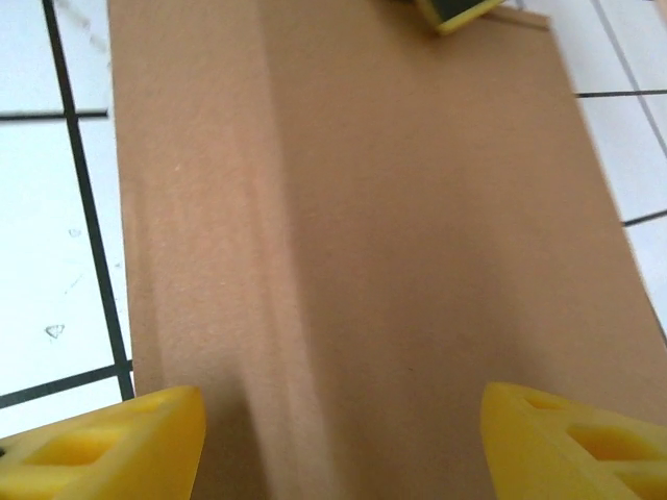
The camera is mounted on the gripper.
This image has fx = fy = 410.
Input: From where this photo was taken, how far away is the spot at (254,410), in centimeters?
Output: 11.4 cm
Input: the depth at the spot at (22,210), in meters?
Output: 0.144 m
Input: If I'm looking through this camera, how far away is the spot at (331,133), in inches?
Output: 5.7 in
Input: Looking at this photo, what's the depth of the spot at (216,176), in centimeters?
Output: 12.9 cm
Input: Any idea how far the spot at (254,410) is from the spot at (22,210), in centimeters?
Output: 11.0 cm
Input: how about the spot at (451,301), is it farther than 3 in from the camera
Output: Yes
